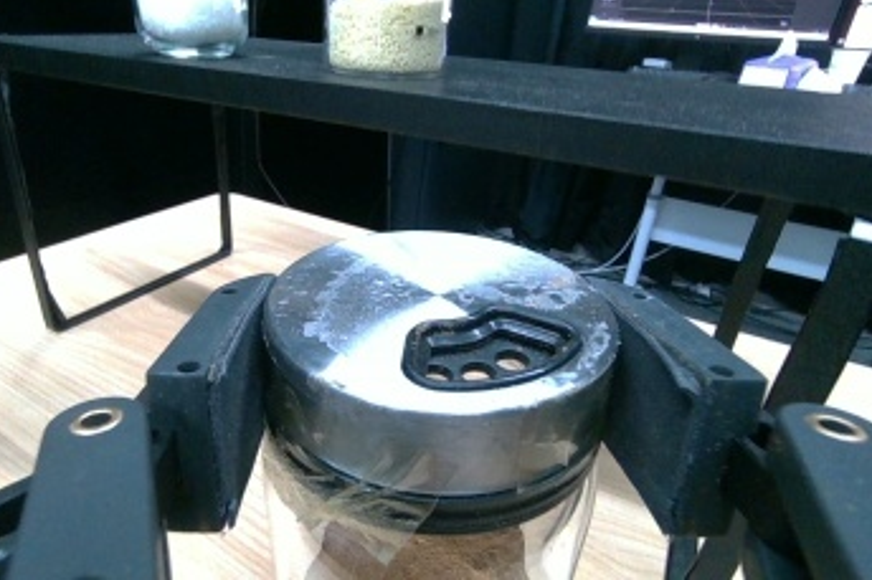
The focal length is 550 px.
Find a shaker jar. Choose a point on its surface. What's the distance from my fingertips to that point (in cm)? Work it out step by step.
Where the fingertips would meet: pixel (422, 308), depth: about 11.2 cm
Shaker jar: pixel (191, 13), depth: about 28.0 cm
Ahead = object depth - fingertip depth = 28.0 - 11.2 = 16.8 cm
Right of the fingertips: about -10.5 cm
Down from the fingertips: about -14.0 cm
Straight-line distance = sqrt(ahead^2 + right^2 + down^2) = sqrt(16.8^2 + (-10.5)^2 + (-14.0)^2) = 24.3 cm
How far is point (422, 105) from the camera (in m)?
0.204
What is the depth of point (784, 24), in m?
1.428
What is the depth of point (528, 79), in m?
0.276
